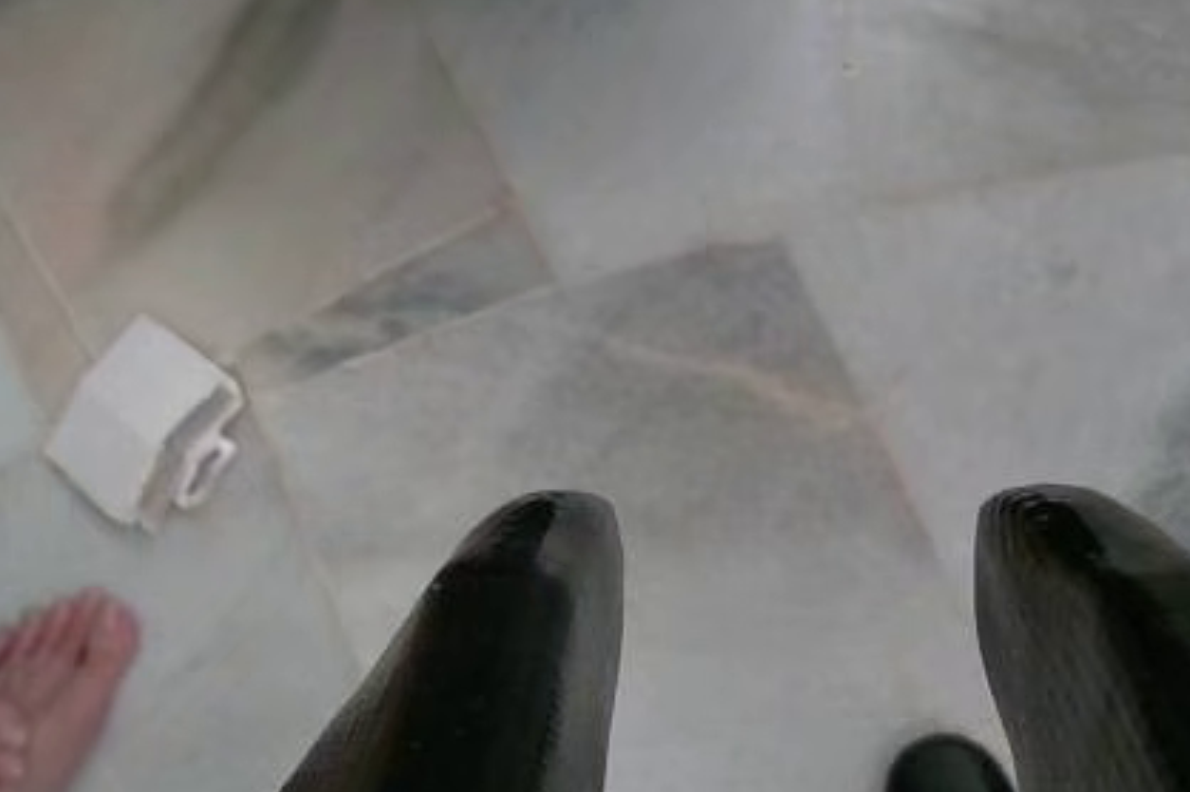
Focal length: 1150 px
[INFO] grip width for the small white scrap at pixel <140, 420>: 10 centimeters
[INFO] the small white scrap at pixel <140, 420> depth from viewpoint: 68 centimeters
